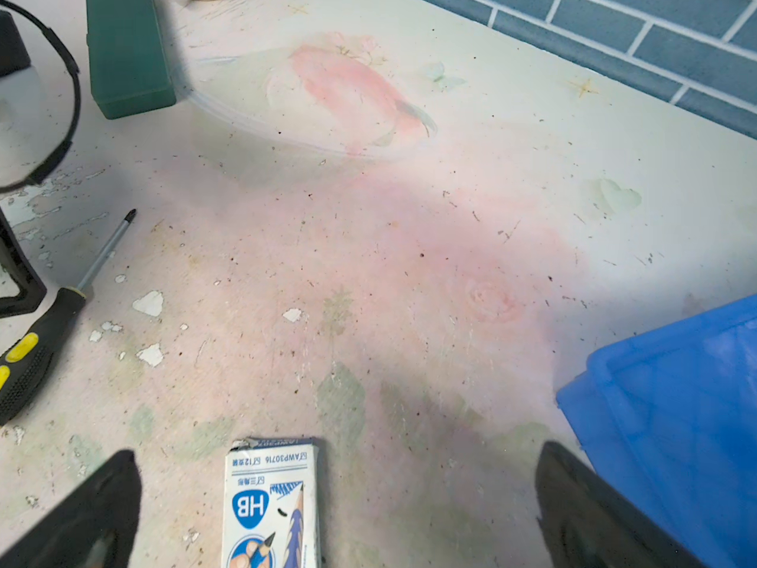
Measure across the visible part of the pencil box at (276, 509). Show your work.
Real span ≈ 4.8 cm
Edges: (223, 509), (317, 509)
Span in pixels = 317 − 223 = 94 px
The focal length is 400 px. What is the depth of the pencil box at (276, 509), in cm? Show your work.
Distance = focal length × real span / span in pixels = 400 × 4.8 / 94 = 20.4 cm
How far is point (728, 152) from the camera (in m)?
0.37
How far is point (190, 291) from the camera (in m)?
0.28
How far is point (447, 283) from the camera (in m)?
0.29
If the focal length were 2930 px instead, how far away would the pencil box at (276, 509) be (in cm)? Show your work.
Distance = focal length × real span / span in pixels = 2930 × 4.8 / 94 = 149.6 cm
